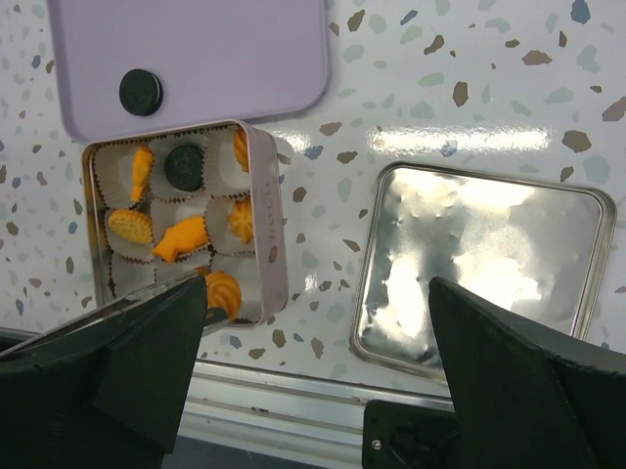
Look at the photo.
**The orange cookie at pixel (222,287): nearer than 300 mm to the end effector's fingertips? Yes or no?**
Yes

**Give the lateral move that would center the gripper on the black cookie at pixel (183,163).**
135 mm left

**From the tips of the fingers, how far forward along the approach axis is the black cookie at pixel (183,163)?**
Approximately 218 mm

